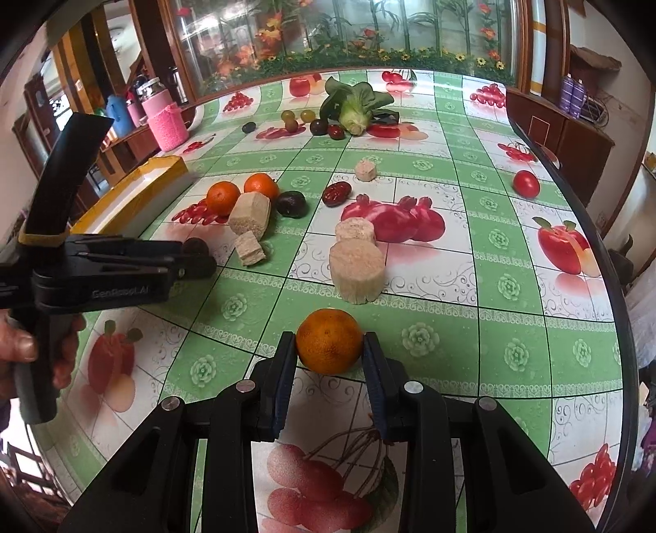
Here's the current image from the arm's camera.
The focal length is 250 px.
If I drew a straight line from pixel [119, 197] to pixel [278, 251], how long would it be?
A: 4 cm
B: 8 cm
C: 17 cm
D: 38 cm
D
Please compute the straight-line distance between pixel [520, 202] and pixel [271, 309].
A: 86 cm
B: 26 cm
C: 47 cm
B
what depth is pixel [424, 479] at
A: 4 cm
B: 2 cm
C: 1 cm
A
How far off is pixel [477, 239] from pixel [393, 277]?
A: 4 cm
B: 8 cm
B
